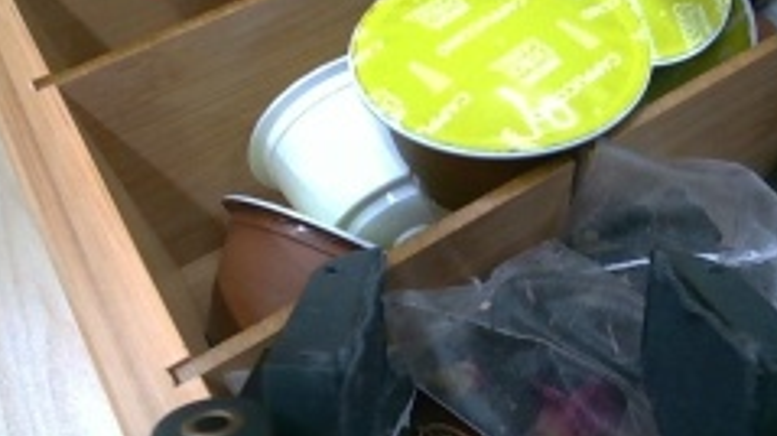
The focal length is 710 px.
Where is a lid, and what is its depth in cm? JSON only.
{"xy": [499, 56], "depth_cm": 12.0}
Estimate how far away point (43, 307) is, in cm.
19.2
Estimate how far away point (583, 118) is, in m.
0.113
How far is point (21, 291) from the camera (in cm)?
19.4
